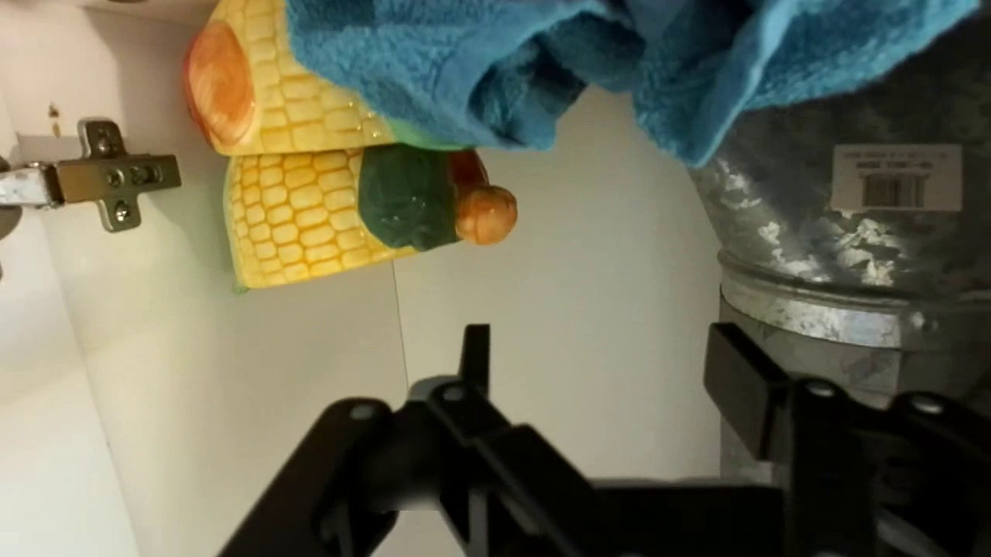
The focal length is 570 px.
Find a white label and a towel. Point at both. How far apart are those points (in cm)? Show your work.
White label: at (889, 176), depth ≈ 26.1 cm
Towel: at (597, 41), depth ≈ 15.1 cm
Difference across the image ≈ 15.4 cm
Depth difference = 26.1 − 15.1 = 11.0 cm
Distance = √(difference across the image² + depth difference²) = √(15.4² + 11.0²) = 18.9 cm
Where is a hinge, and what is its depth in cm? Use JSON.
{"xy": [108, 176], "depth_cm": 24.3}
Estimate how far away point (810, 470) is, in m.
0.089
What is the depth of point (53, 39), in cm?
23.4
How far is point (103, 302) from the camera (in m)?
0.256
